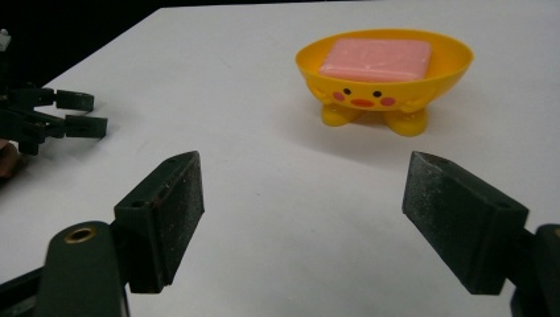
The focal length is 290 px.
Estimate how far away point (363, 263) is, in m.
0.173
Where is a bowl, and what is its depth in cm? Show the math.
Pixel: (386, 85)
Endpoints: (305, 82), (456, 82)
Size in pixels = 456 - 305 = 151 px
True size: about 10.4 cm
Depth = focal length * true size / size in pixels = 290 * 10.4 / 151 = 20.0 cm
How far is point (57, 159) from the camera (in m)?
0.329
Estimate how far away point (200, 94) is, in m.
0.344
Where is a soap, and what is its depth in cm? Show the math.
Pixel: (377, 58)
Endpoints: (325, 58), (428, 61)
Size in pixels = sqrt((428 - 325)^2 + (61 - 58)^2) = 103 px
True size: about 7.4 cm
Depth = focal length * true size / size in pixels = 290 * 7.4 / 103 = 20.8 cm
